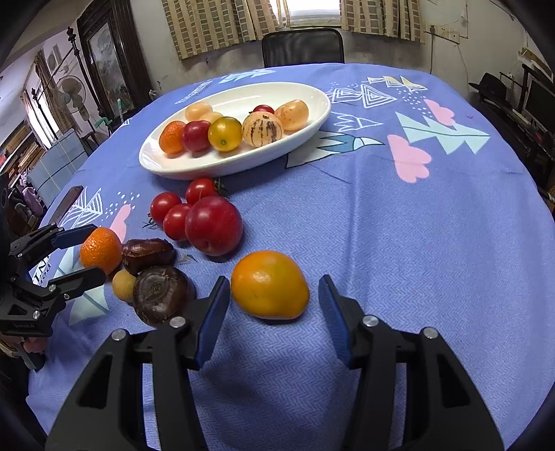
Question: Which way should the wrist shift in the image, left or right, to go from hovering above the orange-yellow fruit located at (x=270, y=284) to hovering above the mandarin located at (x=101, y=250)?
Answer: left

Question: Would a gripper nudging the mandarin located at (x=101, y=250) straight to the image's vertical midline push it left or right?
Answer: right

